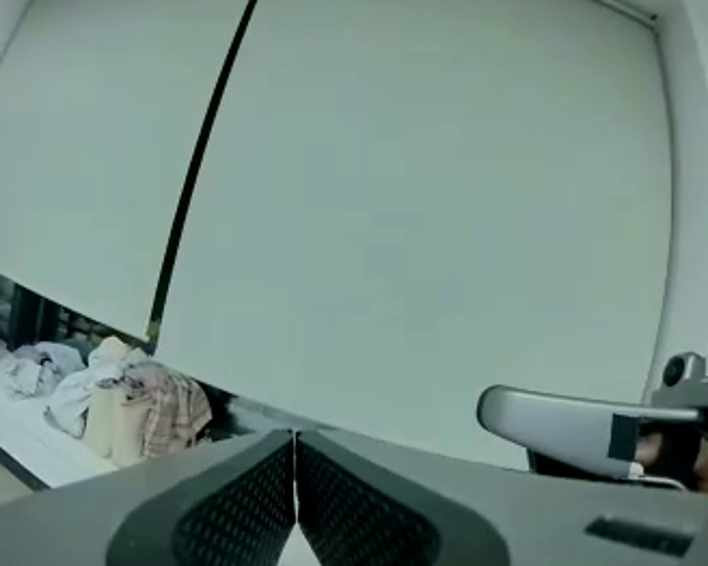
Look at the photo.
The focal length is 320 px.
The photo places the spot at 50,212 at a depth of 104.0 centimeters.
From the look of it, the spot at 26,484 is 81.4 centimeters from the camera.
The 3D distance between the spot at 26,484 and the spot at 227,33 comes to 208.1 centimeters.
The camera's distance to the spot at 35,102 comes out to 106.7 centimeters.
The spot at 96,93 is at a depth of 106.0 centimeters.
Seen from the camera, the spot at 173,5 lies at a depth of 107.2 centimeters.
